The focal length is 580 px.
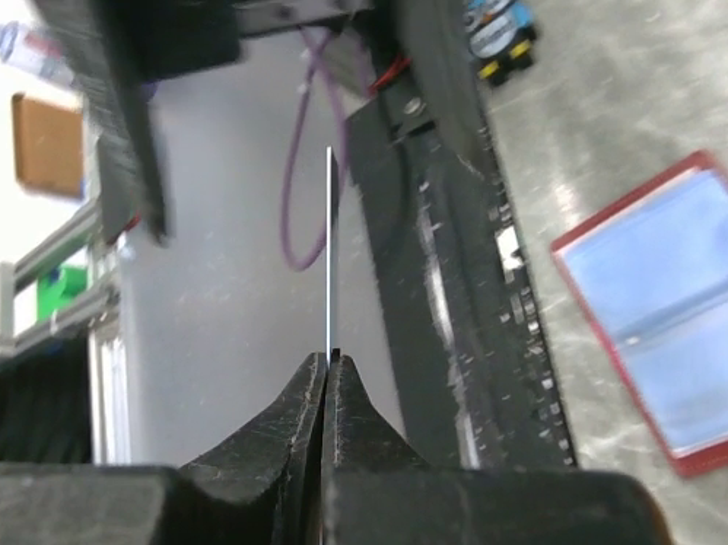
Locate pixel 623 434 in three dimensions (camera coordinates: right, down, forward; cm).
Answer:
(15.4, 9.6, 33.7)

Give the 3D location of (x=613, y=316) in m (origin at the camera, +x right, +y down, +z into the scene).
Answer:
(0.150, 0.027, 0.347)

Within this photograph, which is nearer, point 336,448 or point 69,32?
point 336,448

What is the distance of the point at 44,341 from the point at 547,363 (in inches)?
28.26

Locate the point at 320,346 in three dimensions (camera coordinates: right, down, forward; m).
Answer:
(-0.038, 0.063, 0.489)

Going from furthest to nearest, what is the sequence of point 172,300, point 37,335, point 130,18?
point 37,335
point 172,300
point 130,18

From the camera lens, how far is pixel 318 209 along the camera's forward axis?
0.516 m

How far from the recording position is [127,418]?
655mm

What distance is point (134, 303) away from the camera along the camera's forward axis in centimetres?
68.2

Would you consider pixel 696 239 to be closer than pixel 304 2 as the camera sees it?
No

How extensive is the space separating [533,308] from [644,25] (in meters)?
0.193

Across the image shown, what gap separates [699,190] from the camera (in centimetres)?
33.2

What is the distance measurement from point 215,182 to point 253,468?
577mm

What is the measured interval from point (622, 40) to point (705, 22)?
0.153ft

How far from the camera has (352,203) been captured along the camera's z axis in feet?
1.613

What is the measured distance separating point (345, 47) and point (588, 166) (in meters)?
0.259

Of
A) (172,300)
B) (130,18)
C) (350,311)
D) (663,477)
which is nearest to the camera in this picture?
(130,18)

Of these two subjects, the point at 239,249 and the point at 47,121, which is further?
the point at 47,121

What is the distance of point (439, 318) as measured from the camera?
1.379ft

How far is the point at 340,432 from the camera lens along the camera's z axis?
0.091m

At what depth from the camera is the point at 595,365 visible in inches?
13.94

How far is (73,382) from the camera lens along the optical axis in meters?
0.871

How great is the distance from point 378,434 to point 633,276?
0.984 ft
